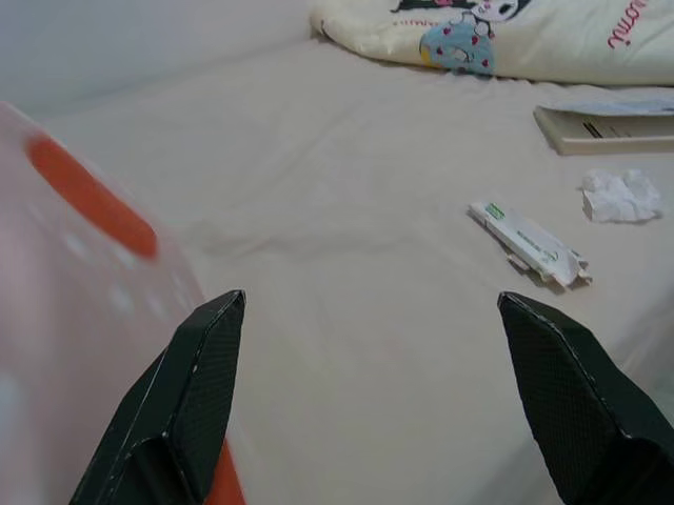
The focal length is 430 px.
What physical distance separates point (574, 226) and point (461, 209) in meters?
0.117

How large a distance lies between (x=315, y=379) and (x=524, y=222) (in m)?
0.269

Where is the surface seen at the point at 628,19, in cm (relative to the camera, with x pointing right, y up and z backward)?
(48.8, 37.7, -70.7)

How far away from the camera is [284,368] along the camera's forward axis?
32.9 centimetres

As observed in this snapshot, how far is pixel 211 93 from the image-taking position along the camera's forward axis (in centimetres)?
82.6

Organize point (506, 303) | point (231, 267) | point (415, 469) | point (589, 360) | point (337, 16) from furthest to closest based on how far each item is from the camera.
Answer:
1. point (337, 16)
2. point (231, 267)
3. point (415, 469)
4. point (506, 303)
5. point (589, 360)

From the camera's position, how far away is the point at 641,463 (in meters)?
0.065

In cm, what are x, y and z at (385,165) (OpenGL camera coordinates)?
(6.5, 10.6, -56.8)

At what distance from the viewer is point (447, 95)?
2.498ft

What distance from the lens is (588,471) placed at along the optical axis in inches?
2.86

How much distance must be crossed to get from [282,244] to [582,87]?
2.054ft

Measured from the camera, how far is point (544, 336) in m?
0.090

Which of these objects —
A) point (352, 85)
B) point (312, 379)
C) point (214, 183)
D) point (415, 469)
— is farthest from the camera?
point (352, 85)

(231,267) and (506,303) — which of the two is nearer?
(506,303)

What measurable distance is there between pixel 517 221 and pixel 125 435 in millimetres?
436

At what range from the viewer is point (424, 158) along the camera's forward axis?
579 mm

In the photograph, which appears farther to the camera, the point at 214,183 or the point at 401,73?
the point at 401,73

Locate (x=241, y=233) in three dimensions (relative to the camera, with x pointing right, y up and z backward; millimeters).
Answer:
(-106, 13, -468)

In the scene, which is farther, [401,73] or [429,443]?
[401,73]

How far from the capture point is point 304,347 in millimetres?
345

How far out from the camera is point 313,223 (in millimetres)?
475

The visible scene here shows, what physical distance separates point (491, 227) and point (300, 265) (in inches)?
7.97

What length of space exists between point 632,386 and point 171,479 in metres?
0.081
